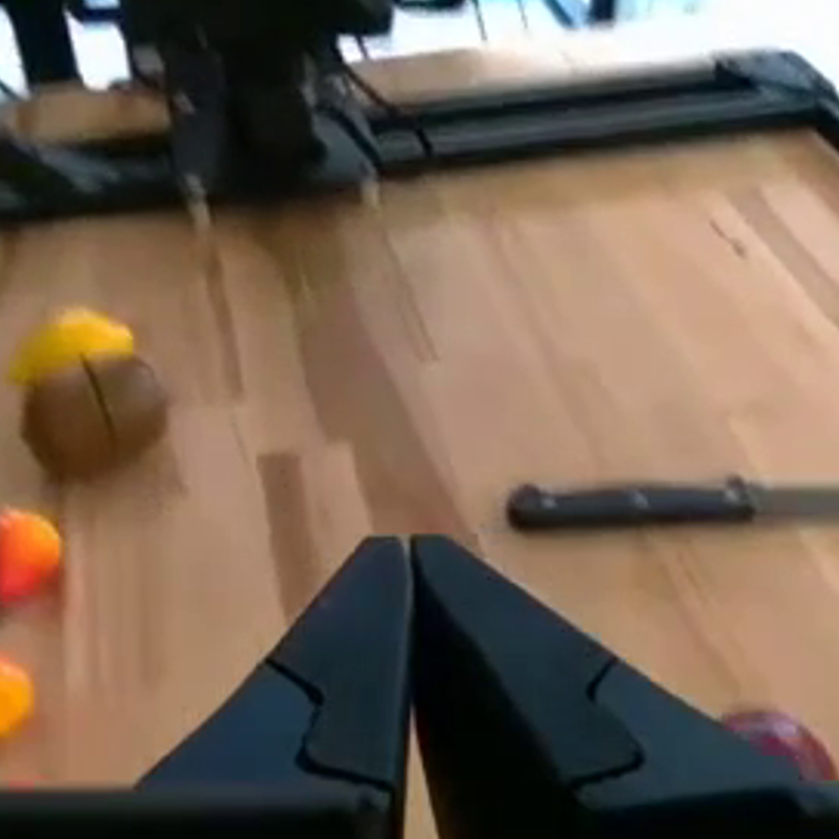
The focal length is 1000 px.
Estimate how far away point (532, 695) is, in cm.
6.8
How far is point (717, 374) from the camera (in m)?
0.503
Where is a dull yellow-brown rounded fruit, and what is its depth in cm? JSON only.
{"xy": [97, 402], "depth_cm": 44.7}
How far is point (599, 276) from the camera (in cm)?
56.3
